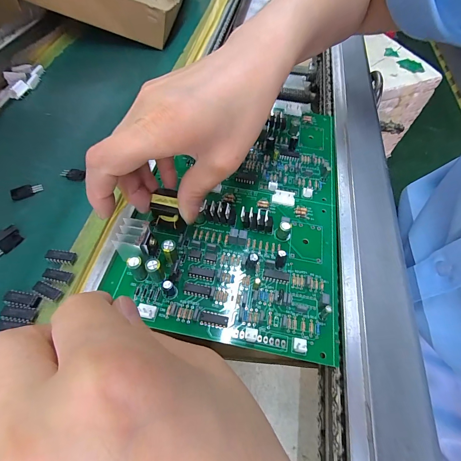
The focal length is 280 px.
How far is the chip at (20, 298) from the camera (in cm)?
16.7
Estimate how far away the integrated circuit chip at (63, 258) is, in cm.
18.4
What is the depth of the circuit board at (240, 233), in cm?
23.6
